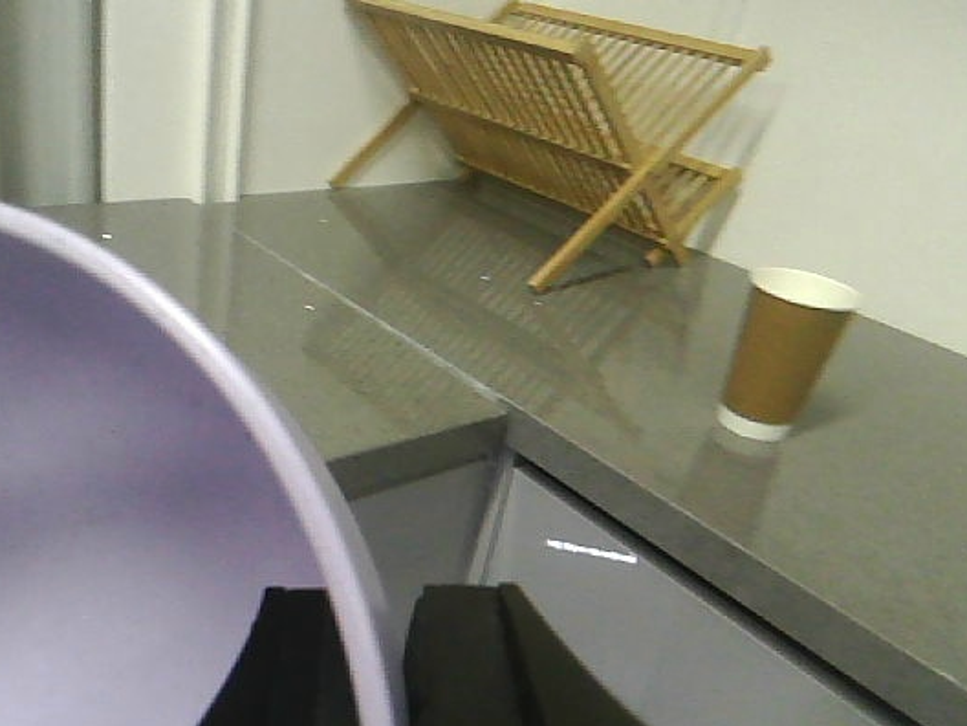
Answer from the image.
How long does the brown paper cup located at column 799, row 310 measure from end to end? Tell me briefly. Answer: About 15.2 centimetres, I think.
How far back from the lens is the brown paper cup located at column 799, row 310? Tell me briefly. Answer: Around 73.2 centimetres.
